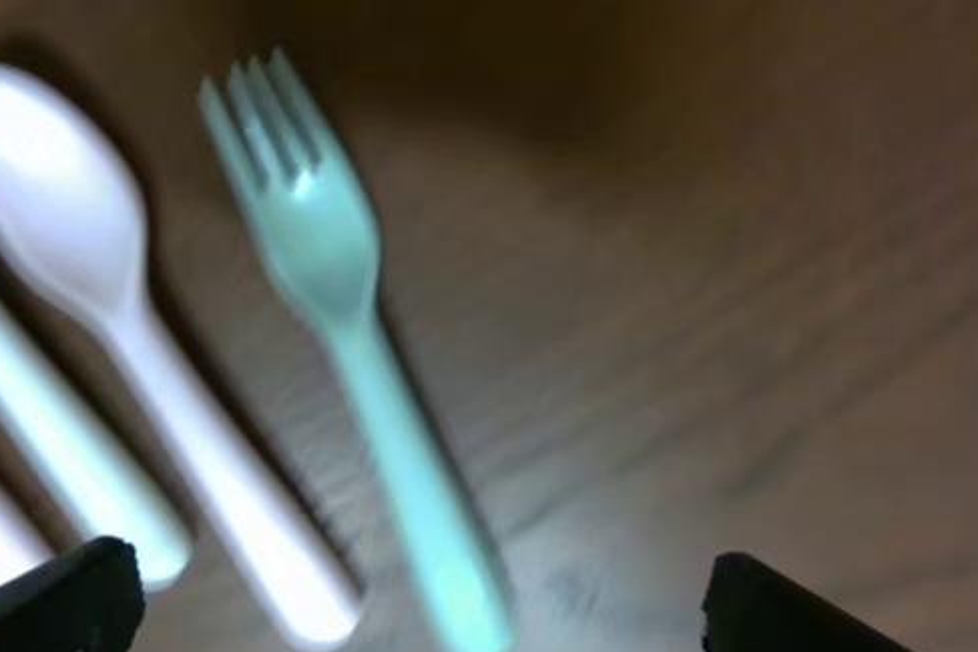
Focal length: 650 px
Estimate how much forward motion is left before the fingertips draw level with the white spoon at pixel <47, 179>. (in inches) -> Around 3.0 inches to go.
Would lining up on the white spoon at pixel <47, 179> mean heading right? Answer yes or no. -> No.
